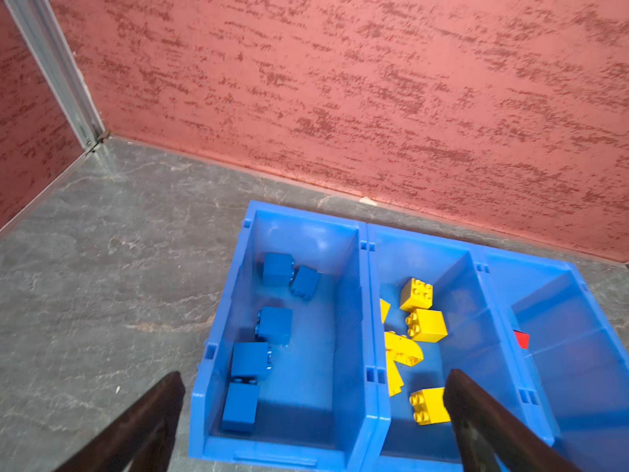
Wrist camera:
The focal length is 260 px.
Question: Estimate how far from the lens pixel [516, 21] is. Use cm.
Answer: 32.4 centimeters

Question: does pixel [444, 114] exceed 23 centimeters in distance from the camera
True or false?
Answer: true

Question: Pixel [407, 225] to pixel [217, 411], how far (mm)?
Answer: 421 millimeters

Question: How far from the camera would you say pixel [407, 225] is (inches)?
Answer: 20.5 inches

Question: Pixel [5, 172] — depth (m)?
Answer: 0.406 meters

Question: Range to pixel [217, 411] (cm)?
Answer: 26.1 centimeters

